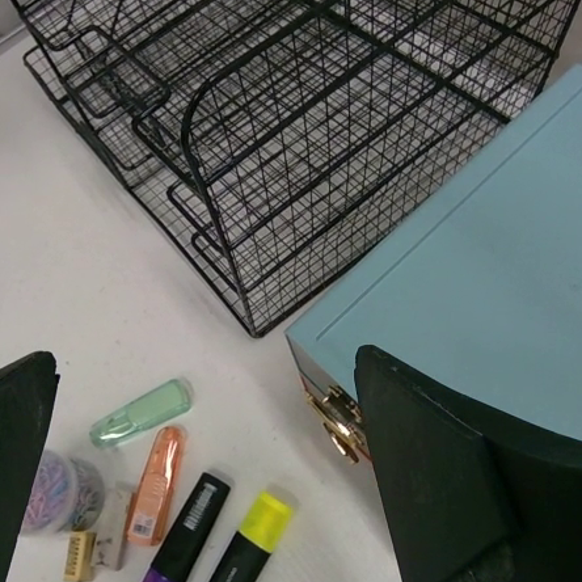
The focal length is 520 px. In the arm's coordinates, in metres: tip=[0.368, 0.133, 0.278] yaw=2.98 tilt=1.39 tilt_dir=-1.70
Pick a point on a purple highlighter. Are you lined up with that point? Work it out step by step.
Purple highlighter: at (174, 559)
Spot straight below the gripper: (289, 493)
Error right in the picture ~ -0.080 m
Error up in the picture ~ -0.041 m
Picture right, in the arm's axes = (cos(yaw), sin(yaw)) = (cos(2.98), sin(2.98)) = (-0.987, 0.161)
Picture up, in the arm's axes = (-sin(yaw), cos(yaw)) = (-0.161, -0.987)
Move = error right * picture right + error up * picture up = -0.080 * (-0.987, 0.161) + (-0.041) * (-0.161, -0.987) = (0.086, 0.028) m
Goal = tip + move = (0.368, 0.133) + (0.086, 0.028) = (0.454, 0.161) m
Distance to move = sqrt(0.086**2 + 0.028**2) = 0.090 m
Lined up (within 0.02 m)? 0.090 >= 0.02, so no
